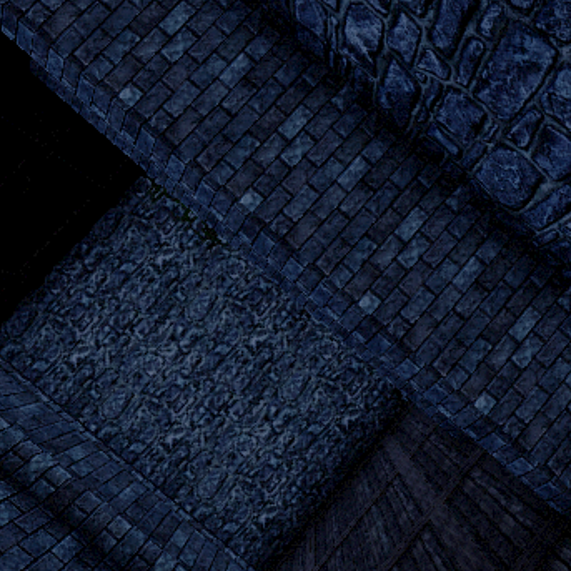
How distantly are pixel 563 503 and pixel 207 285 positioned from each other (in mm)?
11977

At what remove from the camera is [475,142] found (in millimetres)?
4309

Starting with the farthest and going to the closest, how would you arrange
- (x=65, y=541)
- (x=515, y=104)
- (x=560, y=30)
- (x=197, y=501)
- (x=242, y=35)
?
(x=197, y=501)
(x=242, y=35)
(x=65, y=541)
(x=515, y=104)
(x=560, y=30)

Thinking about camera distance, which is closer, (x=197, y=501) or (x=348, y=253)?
(x=348, y=253)

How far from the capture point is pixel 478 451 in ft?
26.3

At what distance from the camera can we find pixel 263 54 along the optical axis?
5.39 metres

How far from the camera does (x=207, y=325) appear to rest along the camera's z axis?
1550cm

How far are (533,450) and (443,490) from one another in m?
3.70

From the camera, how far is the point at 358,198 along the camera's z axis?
5.20 metres

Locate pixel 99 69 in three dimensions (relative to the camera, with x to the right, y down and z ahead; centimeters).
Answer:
(-170, -202, 547)

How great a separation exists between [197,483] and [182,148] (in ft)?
39.3

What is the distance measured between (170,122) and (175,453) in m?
11.8

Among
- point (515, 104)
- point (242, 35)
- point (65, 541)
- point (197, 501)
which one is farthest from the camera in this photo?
point (197, 501)

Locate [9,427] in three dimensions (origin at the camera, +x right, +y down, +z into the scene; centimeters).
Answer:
(-257, 137, 548)

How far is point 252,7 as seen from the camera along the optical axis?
17.9 ft

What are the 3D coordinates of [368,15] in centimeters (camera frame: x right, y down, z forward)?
(66, -203, 407)

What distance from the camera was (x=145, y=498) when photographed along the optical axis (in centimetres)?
646

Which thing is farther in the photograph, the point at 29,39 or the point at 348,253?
the point at 29,39

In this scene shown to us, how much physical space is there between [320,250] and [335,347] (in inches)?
407

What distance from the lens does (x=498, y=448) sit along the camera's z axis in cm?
499

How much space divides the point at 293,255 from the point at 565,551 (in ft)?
12.8

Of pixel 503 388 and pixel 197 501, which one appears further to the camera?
pixel 197 501

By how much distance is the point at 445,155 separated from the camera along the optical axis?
492 centimetres
